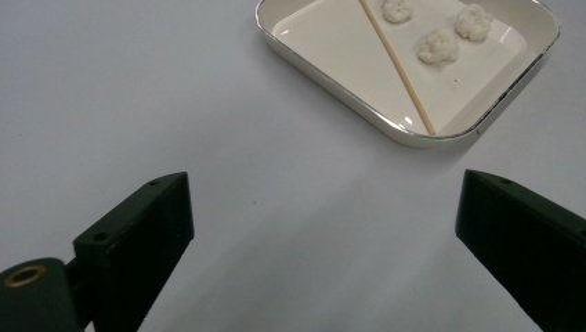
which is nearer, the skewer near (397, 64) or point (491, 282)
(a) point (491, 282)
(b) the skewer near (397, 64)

a

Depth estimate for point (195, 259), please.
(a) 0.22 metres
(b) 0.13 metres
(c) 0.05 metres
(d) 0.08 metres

b

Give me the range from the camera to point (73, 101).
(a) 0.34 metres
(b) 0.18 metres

b

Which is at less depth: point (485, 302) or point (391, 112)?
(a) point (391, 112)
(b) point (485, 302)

b

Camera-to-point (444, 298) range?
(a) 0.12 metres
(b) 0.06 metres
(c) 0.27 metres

a

